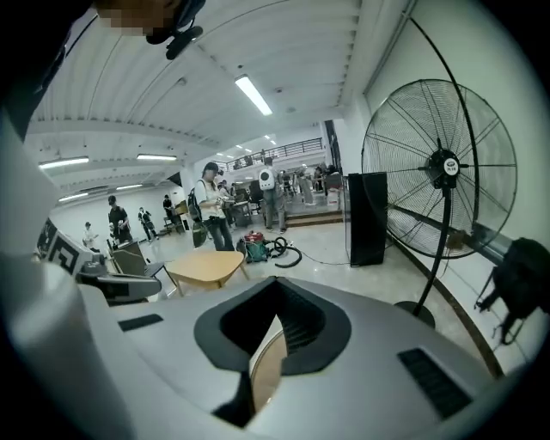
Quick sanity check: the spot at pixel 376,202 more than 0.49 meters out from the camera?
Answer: yes
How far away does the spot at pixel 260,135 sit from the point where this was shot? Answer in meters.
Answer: 3.674 meters
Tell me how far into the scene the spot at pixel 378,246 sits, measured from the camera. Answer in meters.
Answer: 1.281 meters
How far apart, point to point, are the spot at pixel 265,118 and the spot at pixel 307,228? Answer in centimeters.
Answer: 316.9 centimeters
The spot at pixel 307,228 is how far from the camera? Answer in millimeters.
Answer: 3119 millimeters
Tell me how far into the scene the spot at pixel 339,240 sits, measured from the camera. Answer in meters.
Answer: 2.210 meters
